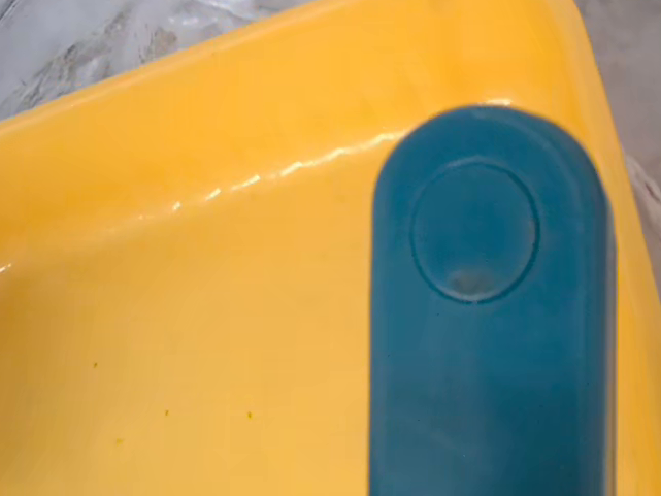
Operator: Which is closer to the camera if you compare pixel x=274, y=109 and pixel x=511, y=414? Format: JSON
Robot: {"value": "pixel x=511, y=414"}
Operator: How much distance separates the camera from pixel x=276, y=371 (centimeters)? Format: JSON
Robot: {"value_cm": 30.9}
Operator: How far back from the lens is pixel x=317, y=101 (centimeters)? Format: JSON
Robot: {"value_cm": 31.3}
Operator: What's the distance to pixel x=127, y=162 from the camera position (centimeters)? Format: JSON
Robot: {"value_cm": 34.8}
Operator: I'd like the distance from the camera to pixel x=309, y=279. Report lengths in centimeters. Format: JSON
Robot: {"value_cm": 31.6}
